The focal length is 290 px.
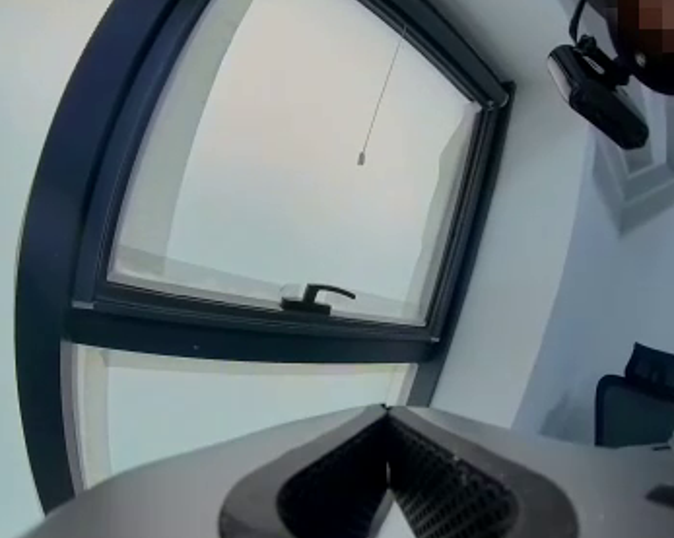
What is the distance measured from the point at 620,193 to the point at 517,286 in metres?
1.193

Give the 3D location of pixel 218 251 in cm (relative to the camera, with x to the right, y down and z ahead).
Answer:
(-22.8, -3.2, 55.6)

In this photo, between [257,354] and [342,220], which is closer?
[257,354]

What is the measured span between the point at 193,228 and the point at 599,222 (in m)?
1.448

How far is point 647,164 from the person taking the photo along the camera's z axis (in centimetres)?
101.6

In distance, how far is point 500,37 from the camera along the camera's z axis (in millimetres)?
605

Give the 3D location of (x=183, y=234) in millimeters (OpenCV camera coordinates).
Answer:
(-281, -62, 517)

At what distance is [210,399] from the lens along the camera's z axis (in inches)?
23.14

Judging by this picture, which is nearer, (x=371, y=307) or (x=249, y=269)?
(x=249, y=269)

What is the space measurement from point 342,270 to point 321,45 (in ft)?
1.706

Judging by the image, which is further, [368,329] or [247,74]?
[368,329]

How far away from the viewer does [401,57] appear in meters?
0.655

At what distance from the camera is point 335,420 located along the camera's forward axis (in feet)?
0.318

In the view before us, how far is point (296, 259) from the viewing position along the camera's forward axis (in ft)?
2.094

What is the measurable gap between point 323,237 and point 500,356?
21.34 inches

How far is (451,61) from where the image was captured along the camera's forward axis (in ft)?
2.086

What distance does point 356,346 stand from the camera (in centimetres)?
68.7
